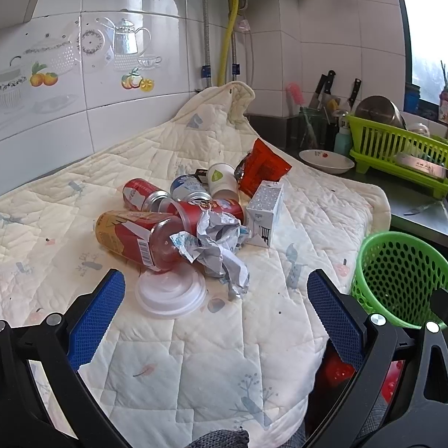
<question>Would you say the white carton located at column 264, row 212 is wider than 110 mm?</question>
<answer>no</answer>
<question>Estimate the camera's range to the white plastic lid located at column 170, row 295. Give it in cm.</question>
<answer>25.0</answer>
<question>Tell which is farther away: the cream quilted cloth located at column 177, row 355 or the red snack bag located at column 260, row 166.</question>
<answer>red snack bag</answer>
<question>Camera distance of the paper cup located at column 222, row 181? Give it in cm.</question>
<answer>42.1</answer>
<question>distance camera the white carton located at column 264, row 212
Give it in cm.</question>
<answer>31.3</answer>
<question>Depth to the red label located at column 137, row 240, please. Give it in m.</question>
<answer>0.259</answer>
